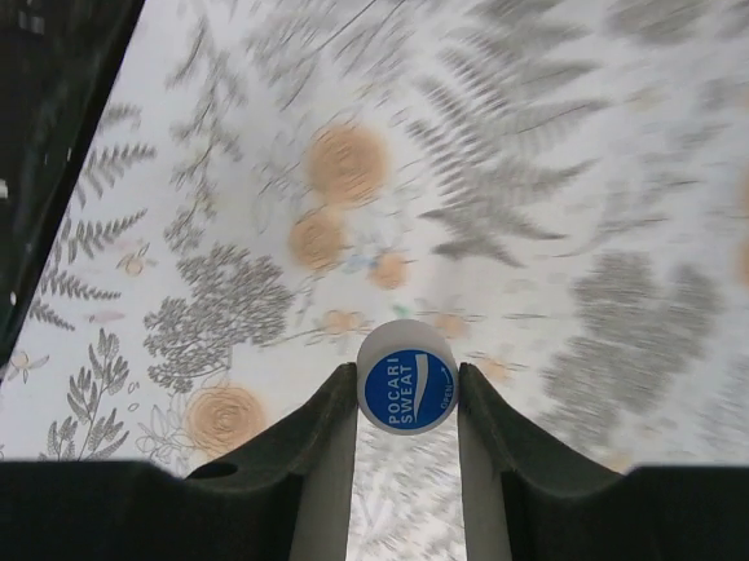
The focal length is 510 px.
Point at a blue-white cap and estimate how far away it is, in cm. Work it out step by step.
Location: (406, 367)
Opposite edges: (407, 319), (407, 433)
Apparent size = 433 − 319 = 114 px
Physical size ≈ 3.2 cm
Distance = focal length × physical size / apparent size = 510 × 3.2 / 114 = 14.3 cm
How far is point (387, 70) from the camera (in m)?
0.25
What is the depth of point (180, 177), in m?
0.25
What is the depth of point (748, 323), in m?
0.29
